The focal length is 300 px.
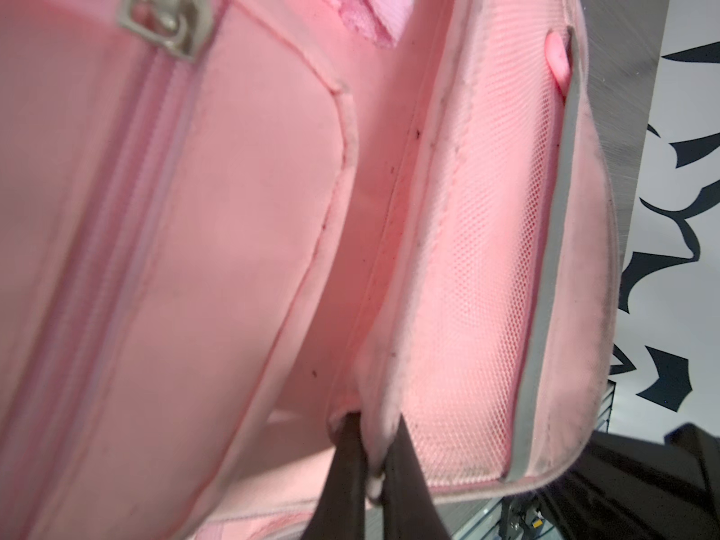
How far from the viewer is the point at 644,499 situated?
13.0 centimetres

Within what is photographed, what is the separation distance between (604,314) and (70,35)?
20.7 centimetres

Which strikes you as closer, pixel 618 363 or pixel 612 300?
pixel 612 300

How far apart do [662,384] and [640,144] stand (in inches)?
16.44

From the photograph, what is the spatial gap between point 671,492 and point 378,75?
7.45 inches

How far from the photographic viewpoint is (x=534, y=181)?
121 mm

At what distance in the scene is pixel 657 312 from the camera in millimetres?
546

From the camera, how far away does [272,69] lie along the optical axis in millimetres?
65

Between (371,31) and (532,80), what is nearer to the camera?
(371,31)

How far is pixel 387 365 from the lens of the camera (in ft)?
0.267

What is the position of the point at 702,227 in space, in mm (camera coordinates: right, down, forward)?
(576, -66, 485)

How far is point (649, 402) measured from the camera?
1.901ft

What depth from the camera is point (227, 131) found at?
0.061 m

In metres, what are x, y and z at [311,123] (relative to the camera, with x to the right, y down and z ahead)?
(-0.012, -0.033, 0.073)

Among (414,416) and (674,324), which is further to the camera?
(674,324)

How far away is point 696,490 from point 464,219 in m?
0.142

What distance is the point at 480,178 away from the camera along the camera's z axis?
97mm

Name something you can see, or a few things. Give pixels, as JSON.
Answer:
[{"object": "mesh panel", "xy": [466, 280]}]
